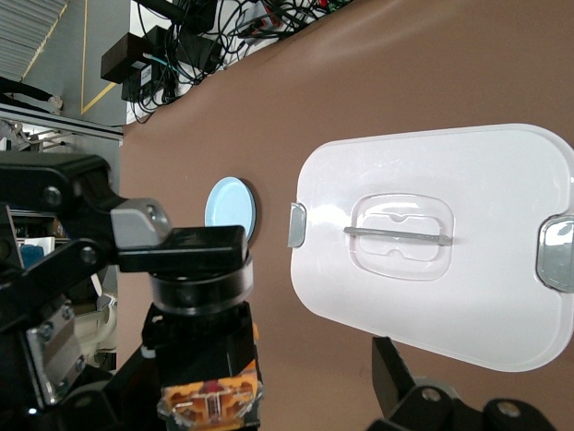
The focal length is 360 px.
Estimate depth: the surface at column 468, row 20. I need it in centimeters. It's about 51.5 centimeters away.
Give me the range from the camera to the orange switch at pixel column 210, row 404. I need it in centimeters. Estimated at 15.5 centimeters.
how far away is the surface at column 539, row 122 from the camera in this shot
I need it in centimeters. About 44.9 centimeters.
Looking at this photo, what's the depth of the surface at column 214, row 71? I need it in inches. Maybe 38.4 inches.
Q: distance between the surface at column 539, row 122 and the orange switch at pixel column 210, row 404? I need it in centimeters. Close to 50.4 centimeters.
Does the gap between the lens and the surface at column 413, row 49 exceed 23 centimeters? Yes.
